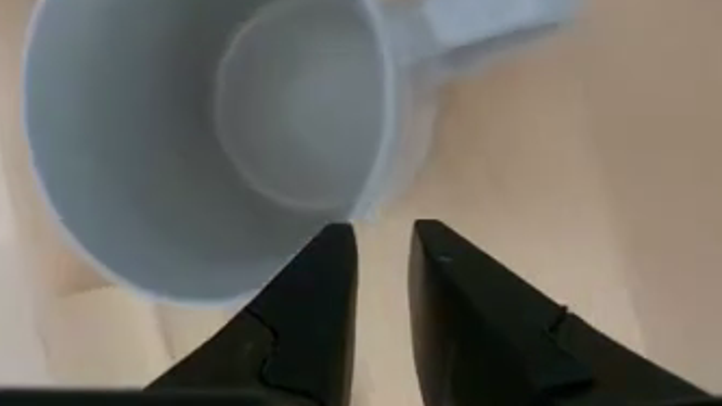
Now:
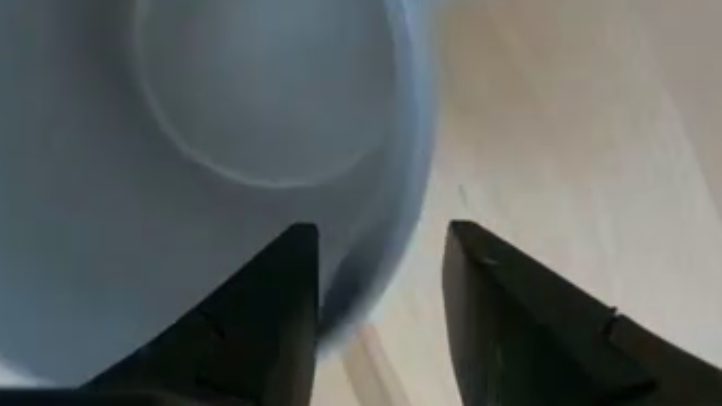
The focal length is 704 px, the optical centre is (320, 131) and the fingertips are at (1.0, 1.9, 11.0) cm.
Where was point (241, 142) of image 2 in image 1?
[277, 169]
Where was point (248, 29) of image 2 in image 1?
[297, 88]
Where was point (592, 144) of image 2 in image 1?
[538, 198]
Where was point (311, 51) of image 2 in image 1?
[340, 110]
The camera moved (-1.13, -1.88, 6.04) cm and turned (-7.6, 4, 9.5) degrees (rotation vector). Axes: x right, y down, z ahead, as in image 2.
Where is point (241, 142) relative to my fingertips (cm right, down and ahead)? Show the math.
Same point in image 1: (277, 169)
Lens distortion: small
Without the rotation = (277, 169) rotated by (7.6, -4, -9.5) degrees = (227, 87)
Shift in y = 87 - 142 = -55 px
Pixels from centre = 87 - 131 = -44 px
Depth = (focal length × move down - pixels from centre × move ahead) / shift = (704 × (-1.88) - (-44) × 6.04) / (-55) = (-1323.52 - (-265.76)) / (-55) = -1057.76 / (-55) = 19.2 cm
Right of the camera = (x - centre x) × depth / focal length = (241 - 320) × 19.2 / 704 = -2.2 cm
Down from the camera = (y - centre y) × depth / focal length = (142 - 131) × 19.2 / 704 = 0.3 cm
Offset = (right, down, depth) - fingertips = (-2.2, 0.3, 19.2) - (1.0, 1.9, 11.0) = (-3.2, -1.6, 8.2) cm
Between the fingers? no
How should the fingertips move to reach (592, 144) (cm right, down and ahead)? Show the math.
Same point in image 1: (538, 198)
Lens distortion: small
Without the rotation = (538, 198) rotated by (7.6, -4, -9.5) degrees = (485, 72)
Shift in x = 485 - 592 = -107 px
Pixels from centre = 485 - 320 = 165 px
Depth = (focal length × move right - pixels from centre × move ahead) / shift = (704 × (-1.13) - 165 × 6.04) / (-107) = (-795.52 - 996.6) / (-107) = -1792.12 / (-107) = 16.7 cm
Right of the camera = (x - centre x) × depth / focal length = (592 - 320) × 16.7 / 704 = 6.5 cm
Down from the camera = (y - centre y) × depth / focal length = (144 - 131) × 16.7 / 704 = 0.3 cm
Offset = (right, down, depth) - fingertips = (6.5, 0.3, 16.7) - (1.0, 1.9, 11.0) = (5.5, -1.6, 5.7) cm
Between the fingers? no
